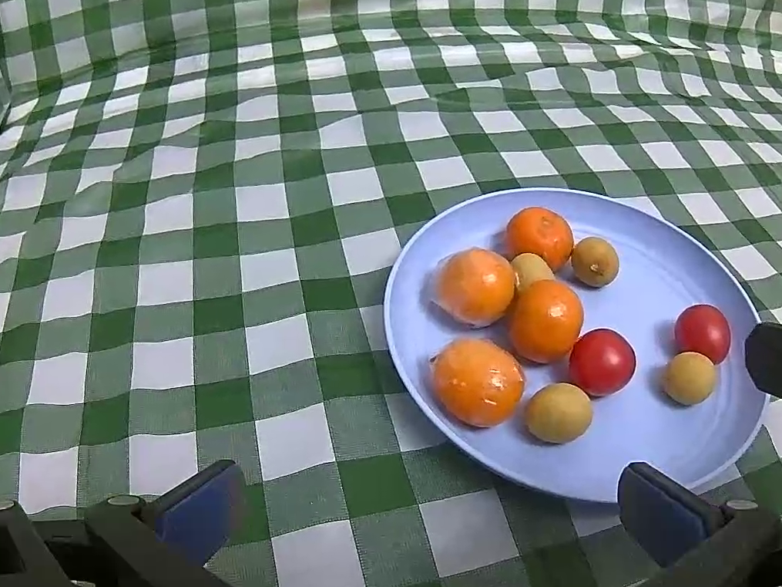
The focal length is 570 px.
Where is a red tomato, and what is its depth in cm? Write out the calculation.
Pixel: (603, 358)
Edges: (578, 340), (623, 386)
Apparent size = sqrt((623 - 578)^2 + (386 - 340)^2) = 64 px
Physical size ≈ 3.0 cm
Distance from the camera = focal length * physical size / apparent size = 570 * 3.0 / 64 = 26.7 cm
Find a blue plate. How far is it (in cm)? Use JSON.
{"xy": [667, 274], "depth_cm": 31.5}
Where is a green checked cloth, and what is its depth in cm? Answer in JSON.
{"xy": [243, 48], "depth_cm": 47.6}
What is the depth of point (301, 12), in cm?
48.2
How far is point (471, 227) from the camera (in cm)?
31.8
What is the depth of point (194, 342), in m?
0.271
